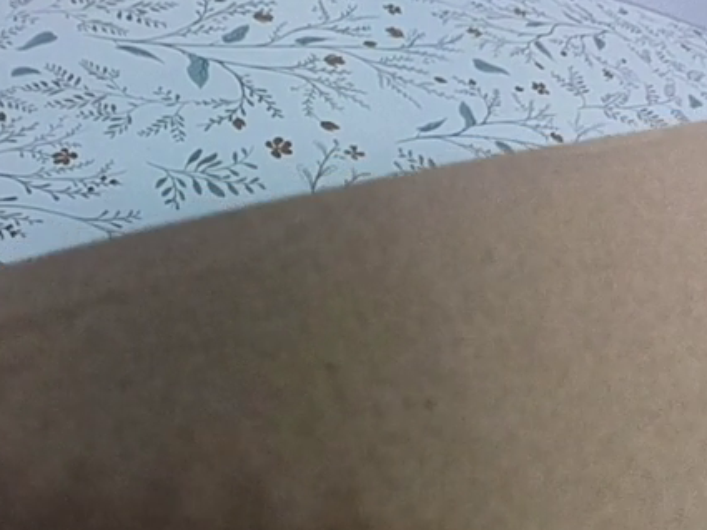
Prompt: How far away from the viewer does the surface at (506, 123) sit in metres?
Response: The camera is separated from the surface at (506, 123) by 0.396 meters.

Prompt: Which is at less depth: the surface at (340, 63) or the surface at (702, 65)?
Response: Weighing the surface at (340, 63) against the surface at (702, 65) for camera distance, the nearer is the surface at (340, 63).

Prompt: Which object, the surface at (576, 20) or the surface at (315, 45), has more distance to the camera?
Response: When the surface at (576, 20) and the surface at (315, 45) are compared by camera distance, the farther is the surface at (576, 20).

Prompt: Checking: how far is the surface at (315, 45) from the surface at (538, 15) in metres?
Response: The surface at (315, 45) and the surface at (538, 15) are 0.262 meters apart.

